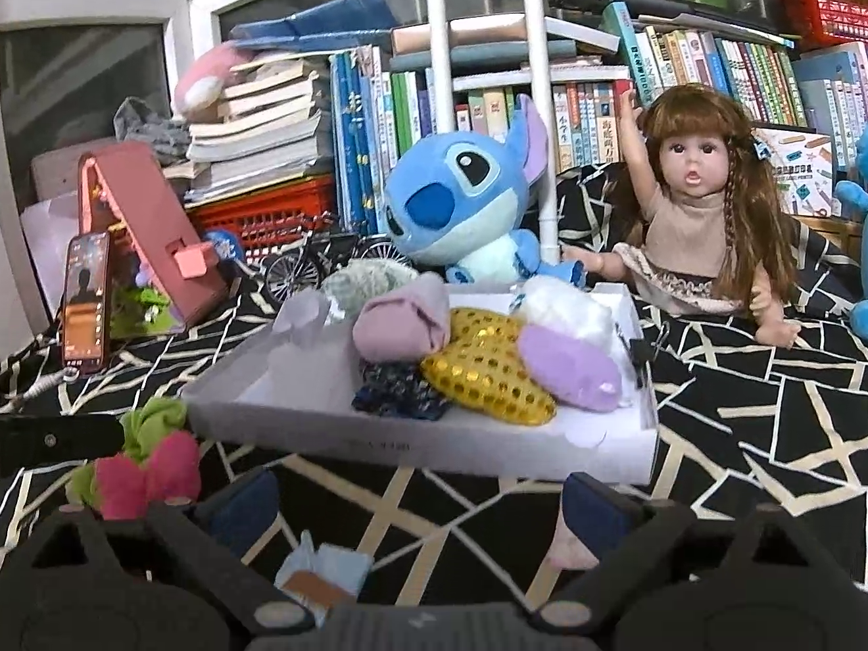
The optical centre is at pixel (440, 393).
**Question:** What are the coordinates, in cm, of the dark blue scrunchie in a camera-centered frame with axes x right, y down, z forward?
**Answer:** [-1.7, 2.2, 29.9]

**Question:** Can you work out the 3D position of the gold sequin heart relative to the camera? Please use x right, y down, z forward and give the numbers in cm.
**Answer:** [3.6, 1.0, 27.3]

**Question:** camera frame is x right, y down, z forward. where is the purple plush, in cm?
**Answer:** [8.1, 0.6, 26.6]

